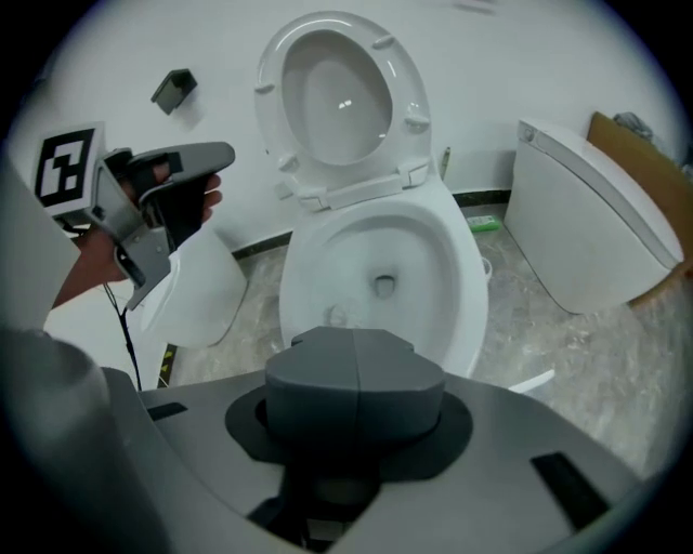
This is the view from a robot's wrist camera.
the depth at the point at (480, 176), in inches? ~24.1 inches
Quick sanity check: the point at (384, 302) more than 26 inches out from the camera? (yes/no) no
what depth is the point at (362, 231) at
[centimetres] ~43.5 centimetres
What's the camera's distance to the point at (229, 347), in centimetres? ~71.9 centimetres
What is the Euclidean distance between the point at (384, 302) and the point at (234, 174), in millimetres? ~935 millimetres
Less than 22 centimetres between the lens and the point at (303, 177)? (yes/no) no
